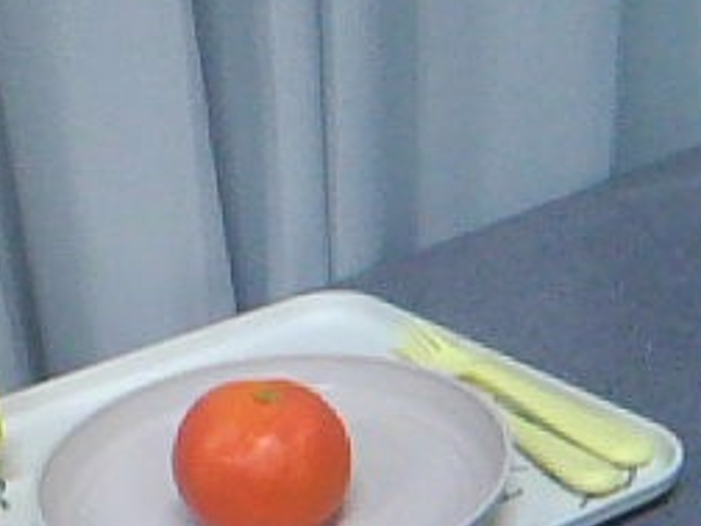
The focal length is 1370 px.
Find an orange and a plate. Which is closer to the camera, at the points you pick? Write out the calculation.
Orange: at (260, 455), depth ≈ 51.8 cm
Plate: at (426, 438), depth ≈ 60.3 cm
Comparison: 51.8 < 60.3
Closer to the camera: orange
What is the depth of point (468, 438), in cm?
58.4
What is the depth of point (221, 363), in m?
0.670
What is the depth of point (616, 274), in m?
0.754
